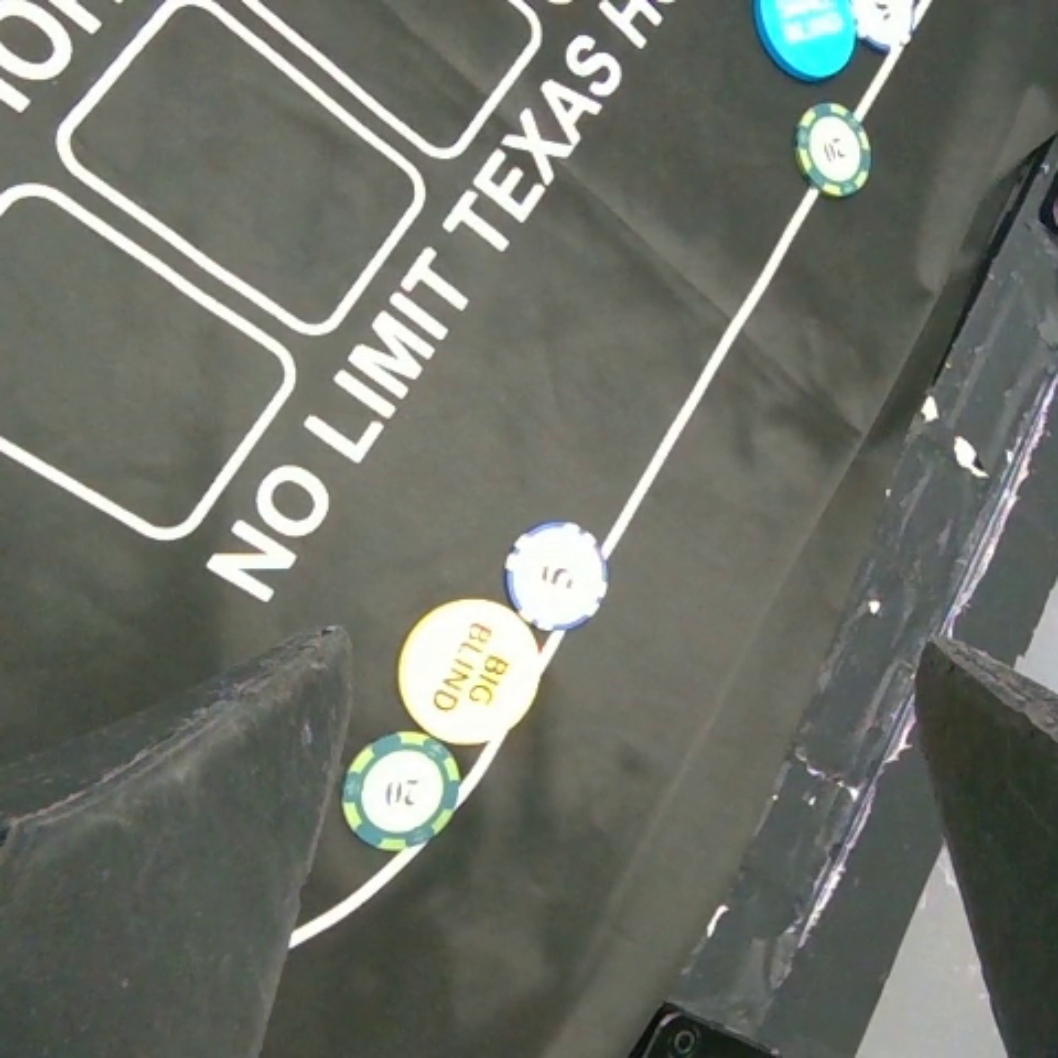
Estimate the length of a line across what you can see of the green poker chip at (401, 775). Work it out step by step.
True span ≈ 4.0 cm
Endpoints: (401, 732), (401, 849)
Span in pixels = 849 − 732 = 117 px
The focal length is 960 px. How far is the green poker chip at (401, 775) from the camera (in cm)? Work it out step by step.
Distance from the camera = focal length × true span ÷ span in pixels = 960 × 4.0 ÷ 117 = 32.8 cm
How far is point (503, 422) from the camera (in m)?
0.34
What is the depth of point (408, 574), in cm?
32.6
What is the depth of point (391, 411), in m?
0.32
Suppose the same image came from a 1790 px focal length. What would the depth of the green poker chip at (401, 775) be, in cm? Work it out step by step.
Distance from the camera = focal length × true span ÷ span in pixels = 1790 × 4.0 ÷ 117 = 61.2 cm
